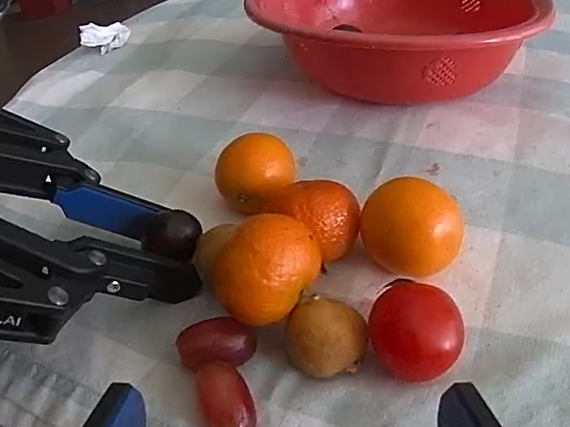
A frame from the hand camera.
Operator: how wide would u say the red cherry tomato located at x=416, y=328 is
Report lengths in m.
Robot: About 0.030 m.
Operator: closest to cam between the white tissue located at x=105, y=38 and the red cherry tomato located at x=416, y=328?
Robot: The red cherry tomato.
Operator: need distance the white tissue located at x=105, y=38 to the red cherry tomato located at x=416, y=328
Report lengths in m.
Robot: About 0.398 m.
